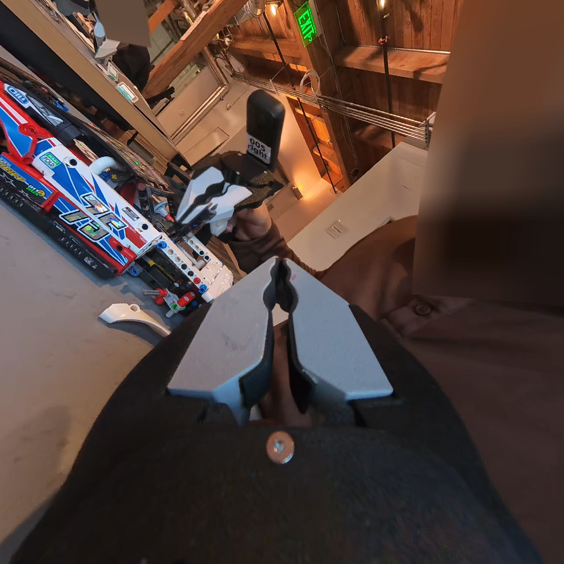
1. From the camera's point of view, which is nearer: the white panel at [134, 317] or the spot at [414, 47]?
the white panel at [134, 317]
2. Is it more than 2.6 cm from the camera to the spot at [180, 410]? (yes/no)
yes
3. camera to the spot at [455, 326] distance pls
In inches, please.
8.9 in
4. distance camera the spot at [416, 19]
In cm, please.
256.5 cm
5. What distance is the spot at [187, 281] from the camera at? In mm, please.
228 mm
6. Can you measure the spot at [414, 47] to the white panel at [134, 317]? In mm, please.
4188 mm
